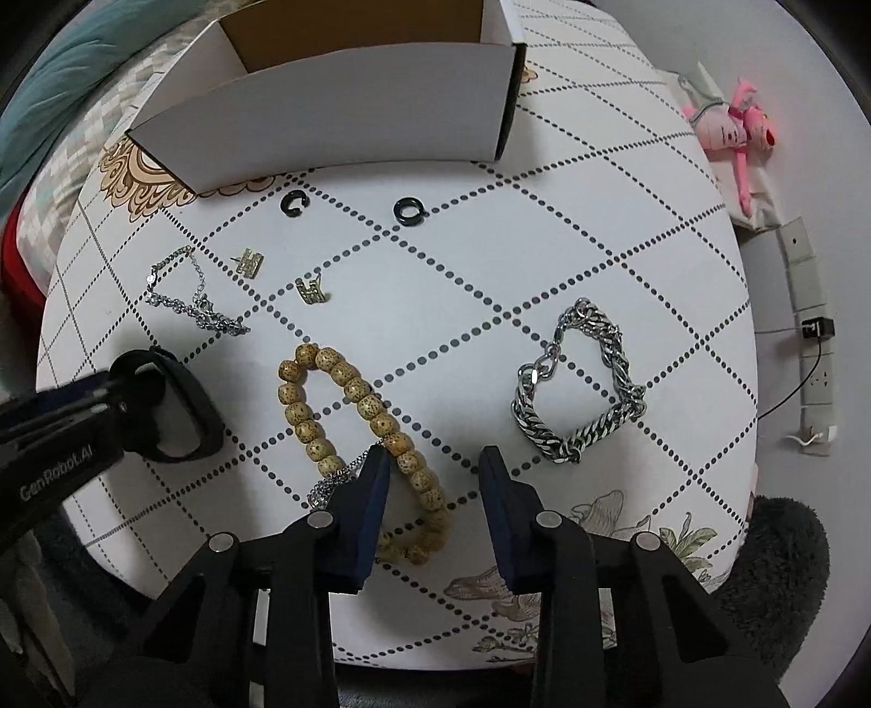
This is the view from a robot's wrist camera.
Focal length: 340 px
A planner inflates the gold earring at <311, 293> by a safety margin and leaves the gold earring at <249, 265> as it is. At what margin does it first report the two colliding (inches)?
about 0.9 inches
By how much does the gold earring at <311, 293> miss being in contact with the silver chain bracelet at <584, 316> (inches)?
about 3.4 inches
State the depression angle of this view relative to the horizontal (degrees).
about 82°
